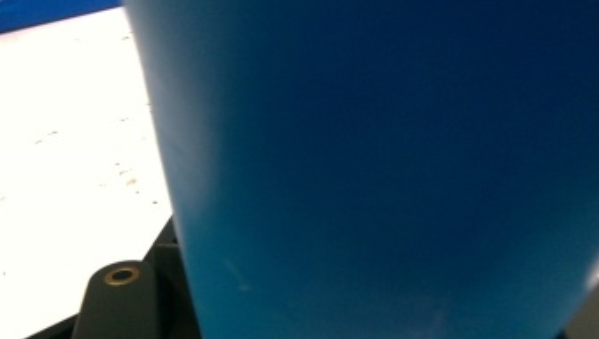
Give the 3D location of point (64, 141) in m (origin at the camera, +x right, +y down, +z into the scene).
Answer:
(-0.148, -0.018, 0.233)

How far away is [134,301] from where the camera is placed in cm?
7.0

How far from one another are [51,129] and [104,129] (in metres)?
0.034

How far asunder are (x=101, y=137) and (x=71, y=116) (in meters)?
0.036

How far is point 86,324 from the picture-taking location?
2.47 inches

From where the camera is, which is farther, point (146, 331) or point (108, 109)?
point (108, 109)

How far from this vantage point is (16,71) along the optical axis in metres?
0.295

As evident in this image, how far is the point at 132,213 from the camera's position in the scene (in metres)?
0.193

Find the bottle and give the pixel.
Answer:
(403, 171)

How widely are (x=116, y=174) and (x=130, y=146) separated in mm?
26

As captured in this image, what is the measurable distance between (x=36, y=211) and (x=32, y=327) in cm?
6.8

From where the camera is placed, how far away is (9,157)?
0.721ft

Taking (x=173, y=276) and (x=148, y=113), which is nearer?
(x=173, y=276)

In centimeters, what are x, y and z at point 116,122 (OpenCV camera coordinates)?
(-12.2, -3.2, 25.1)

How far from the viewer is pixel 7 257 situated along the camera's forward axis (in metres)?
0.168

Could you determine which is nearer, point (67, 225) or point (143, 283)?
point (143, 283)

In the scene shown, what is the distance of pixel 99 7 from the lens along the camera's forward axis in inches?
15.28

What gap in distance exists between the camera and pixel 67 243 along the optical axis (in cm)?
17.6
